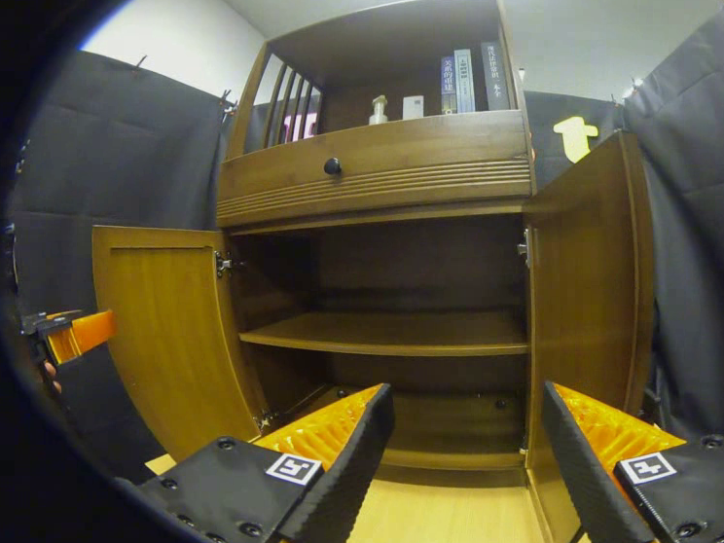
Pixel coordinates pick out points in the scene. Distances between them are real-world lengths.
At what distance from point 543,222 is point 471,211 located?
122mm

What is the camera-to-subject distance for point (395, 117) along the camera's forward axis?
0.72 meters

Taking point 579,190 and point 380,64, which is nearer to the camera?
point 579,190

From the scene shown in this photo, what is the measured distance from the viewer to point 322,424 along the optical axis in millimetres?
112

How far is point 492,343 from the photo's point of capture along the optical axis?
42.9 cm

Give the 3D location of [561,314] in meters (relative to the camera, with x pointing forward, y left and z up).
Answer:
(0.237, -0.177, -0.048)

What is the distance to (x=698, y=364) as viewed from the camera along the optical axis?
46.5cm

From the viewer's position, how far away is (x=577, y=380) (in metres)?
0.19

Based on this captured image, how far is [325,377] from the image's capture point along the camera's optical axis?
0.94m

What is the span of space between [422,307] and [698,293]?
2.684ft

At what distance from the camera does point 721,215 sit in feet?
1.21

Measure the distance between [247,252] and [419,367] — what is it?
58.1 centimetres

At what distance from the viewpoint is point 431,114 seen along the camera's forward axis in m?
0.65

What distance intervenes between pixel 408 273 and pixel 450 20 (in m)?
0.73

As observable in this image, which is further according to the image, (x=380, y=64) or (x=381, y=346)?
(x=380, y=64)

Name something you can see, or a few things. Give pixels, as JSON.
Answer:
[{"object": "pale wooden floor", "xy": [447, 532]}]

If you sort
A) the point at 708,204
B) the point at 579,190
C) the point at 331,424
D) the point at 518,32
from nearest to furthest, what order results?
the point at 331,424 → the point at 579,190 → the point at 708,204 → the point at 518,32

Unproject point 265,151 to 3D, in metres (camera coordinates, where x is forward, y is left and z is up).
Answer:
(0.535, 0.199, 0.243)
